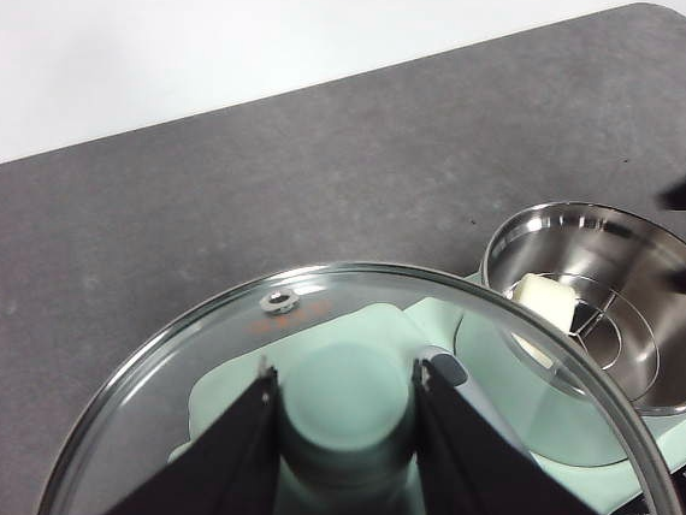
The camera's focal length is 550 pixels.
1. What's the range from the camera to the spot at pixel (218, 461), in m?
Approximately 0.082 meters.
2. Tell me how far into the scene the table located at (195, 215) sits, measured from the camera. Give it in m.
About 0.552 meters from the camera.
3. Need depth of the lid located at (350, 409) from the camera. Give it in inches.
4.3 inches from the camera.
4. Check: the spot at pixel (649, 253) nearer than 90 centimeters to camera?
Yes.
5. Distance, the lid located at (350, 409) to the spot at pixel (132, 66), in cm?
I'd say 56.3 centimeters.
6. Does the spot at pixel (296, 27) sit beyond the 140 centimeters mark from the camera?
No.
